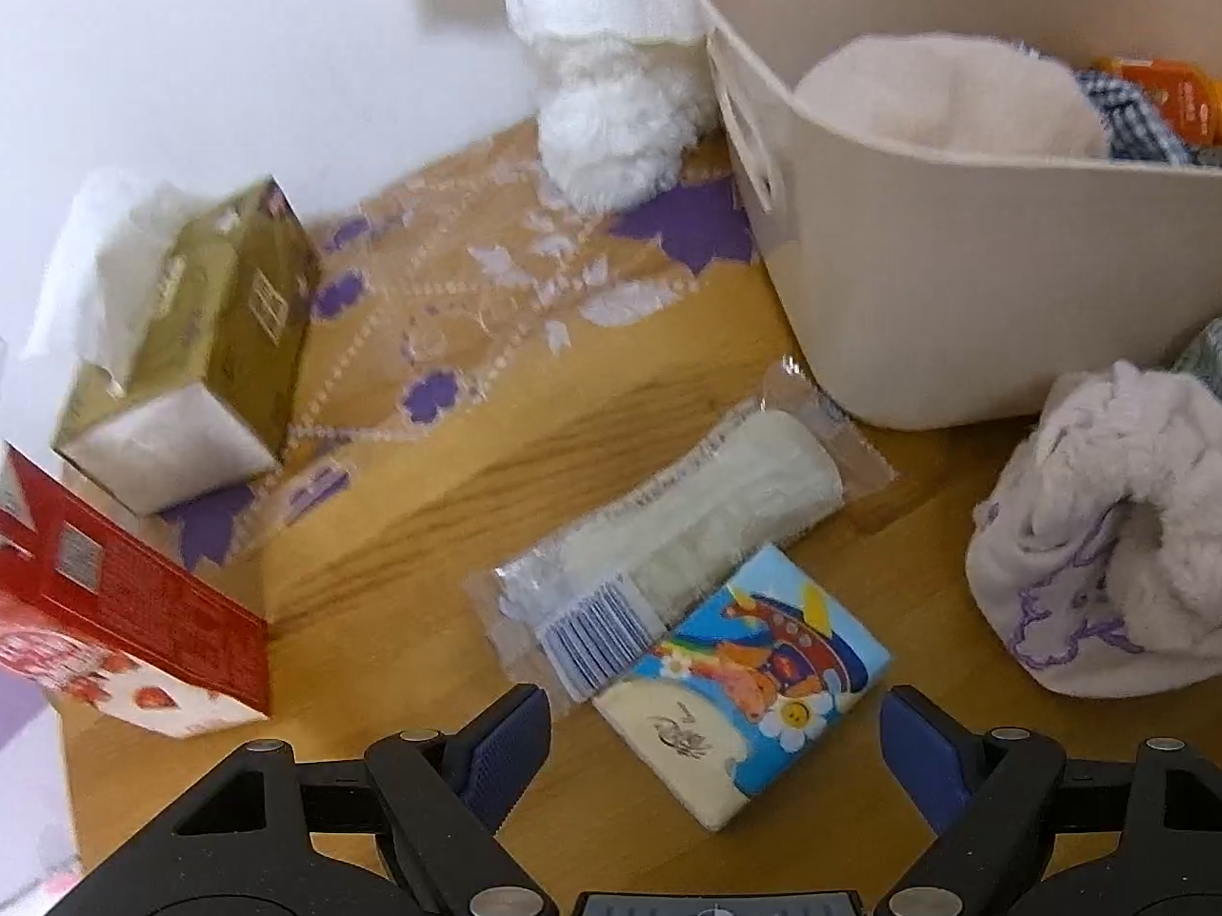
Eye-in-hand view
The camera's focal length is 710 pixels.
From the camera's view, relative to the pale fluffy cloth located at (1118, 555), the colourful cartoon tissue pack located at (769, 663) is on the left.
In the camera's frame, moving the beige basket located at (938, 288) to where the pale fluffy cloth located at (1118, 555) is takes 4.1 cm right, 6.4 cm down and 1.1 cm back.
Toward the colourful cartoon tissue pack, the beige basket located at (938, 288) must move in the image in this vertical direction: down.
